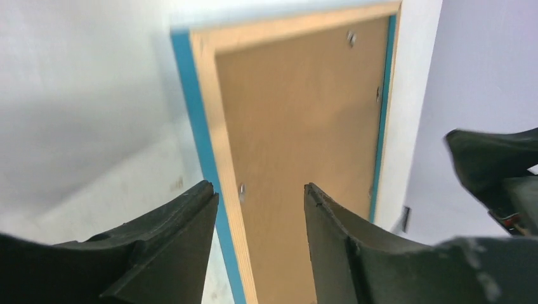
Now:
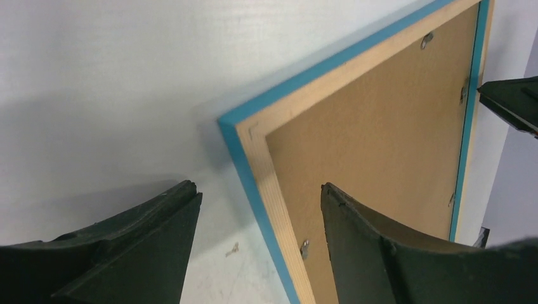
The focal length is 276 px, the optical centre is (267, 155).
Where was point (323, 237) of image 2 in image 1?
[263, 182]
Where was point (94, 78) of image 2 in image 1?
out of view
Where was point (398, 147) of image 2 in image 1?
[328, 108]
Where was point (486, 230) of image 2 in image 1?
[407, 208]
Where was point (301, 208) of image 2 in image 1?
[242, 145]
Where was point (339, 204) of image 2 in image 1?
on the gripper
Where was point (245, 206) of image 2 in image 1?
[188, 137]
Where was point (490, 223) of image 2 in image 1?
[410, 201]
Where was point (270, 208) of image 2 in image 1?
[212, 135]
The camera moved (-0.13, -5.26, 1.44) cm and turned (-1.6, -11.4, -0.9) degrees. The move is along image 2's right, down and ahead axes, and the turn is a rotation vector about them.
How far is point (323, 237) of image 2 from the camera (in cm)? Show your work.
Match in image 1: (263, 182)
Lens distortion: small
Corrected for the turn = (263, 182) rotated by (1.6, 11.4, 0.9) degrees = (318, 175)
Parallax in y = 175 - 237 = -62 px
Pixels from centre = 175 - 155 = 20 px
Depth = (focal length * move down - pixels from centre * move ahead) / parallax = (276 * (-5.26) - 20 * 1.44) / (-62) = (-1451.76 - 28.8) / (-62) = -1480.56 / (-62) = 23.9 cm
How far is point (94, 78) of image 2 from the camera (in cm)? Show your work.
Match in image 1: out of view, so can't triangulate
Estimated depth: about 11.2 cm
